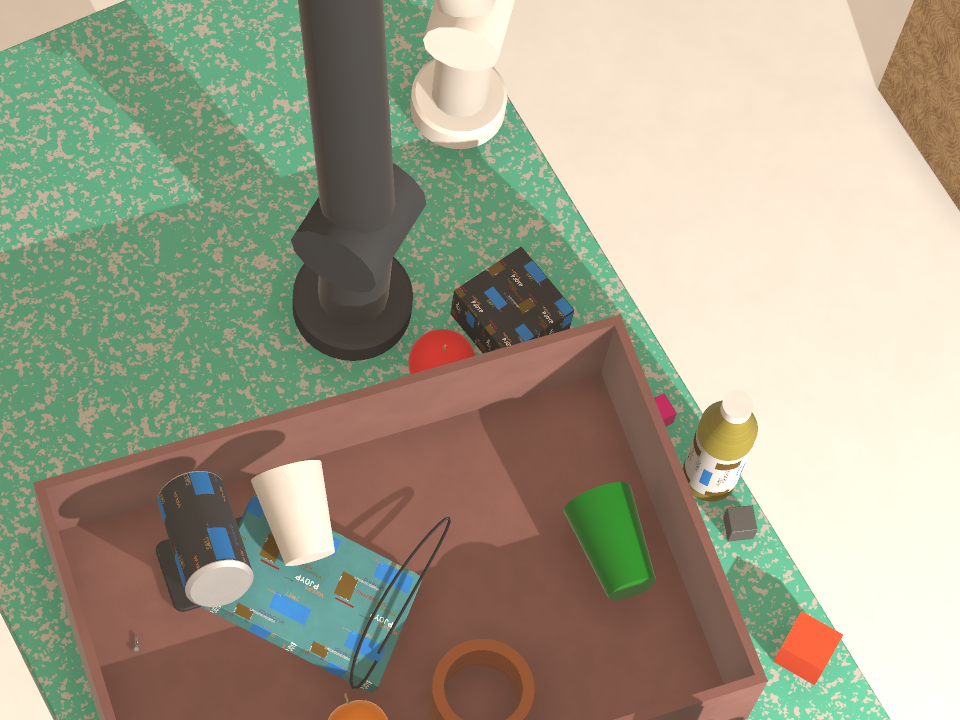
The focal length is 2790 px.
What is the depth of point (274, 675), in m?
2.713
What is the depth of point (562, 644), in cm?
274.9
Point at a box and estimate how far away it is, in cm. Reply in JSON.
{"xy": [321, 602], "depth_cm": 269.4}
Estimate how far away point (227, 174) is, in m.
2.940
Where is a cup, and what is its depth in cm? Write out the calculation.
Position in the image: (612, 539)
Edge pixels: (592, 489), (643, 591)
Apparent size = sqrt((643 - 592)**2 + (591 - 489)**2) = 114 px
Actual size ~ 11.2 cm
Depth = focal length * actual size / apparent size = 2790 * 11.2 / 114 = 274.1 cm
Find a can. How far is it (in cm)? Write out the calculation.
Position in the image: (205, 539)
Edge pixels: (184, 473), (225, 603)
Apparent size = sqrt((225 - 184)**2 + (603 - 473)**2) = 136 px
Actual size ~ 13.3 cm
Depth = focal length * actual size / apparent size = 2790 * 13.3 / 136 = 272.8 cm
